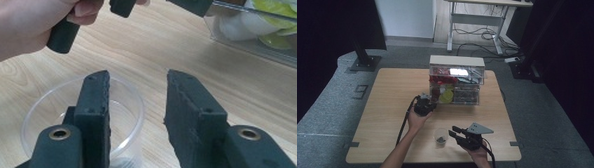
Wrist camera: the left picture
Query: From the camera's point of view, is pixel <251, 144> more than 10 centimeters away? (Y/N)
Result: N
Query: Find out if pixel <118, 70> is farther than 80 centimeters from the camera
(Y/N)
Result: N
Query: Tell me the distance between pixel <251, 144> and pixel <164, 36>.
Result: 31 centimeters
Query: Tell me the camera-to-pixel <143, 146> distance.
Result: 24 centimeters
